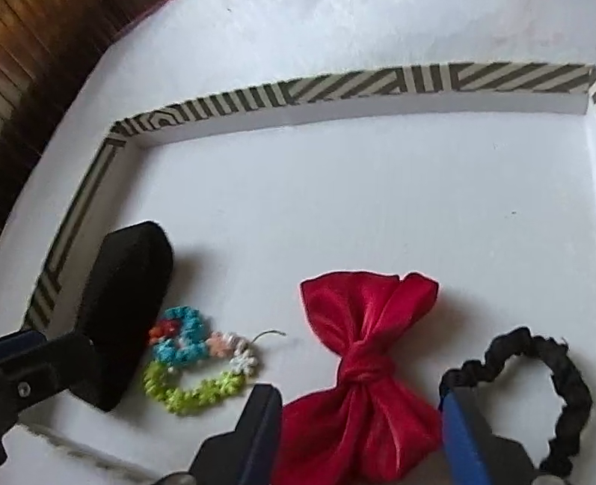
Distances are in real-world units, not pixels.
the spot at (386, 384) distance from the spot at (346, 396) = 2 centimetres
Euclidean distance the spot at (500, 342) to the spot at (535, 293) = 4 centimetres
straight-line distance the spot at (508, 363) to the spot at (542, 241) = 6 centimetres
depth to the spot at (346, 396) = 17 centimetres
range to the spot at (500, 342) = 16 centimetres
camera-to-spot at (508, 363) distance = 17 centimetres
